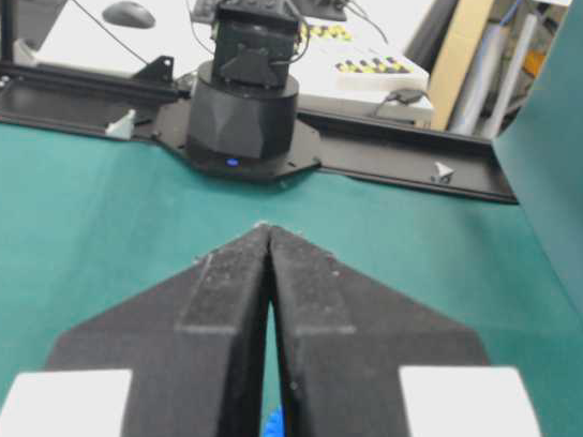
Input: Depth check: which is nearer the camera, the point at column 153, row 49 or the point at column 265, row 121?
Output: The point at column 265, row 121
Input: What is the distance between the point at column 283, row 54 and the point at column 168, row 1, measured point to point (cm)?
Output: 66.1 cm
Input: Compute the depth of the point at column 168, row 1 in camera coordinates. In cm, please.
Output: 127.4 cm
Input: Checking: how far is the point at column 541, row 328 from my camera right now (cm)?
Output: 63.9 cm
Input: Check which of the point at column 466, row 31 and the point at column 283, row 54 is farther from the camera.
Output: The point at column 466, row 31
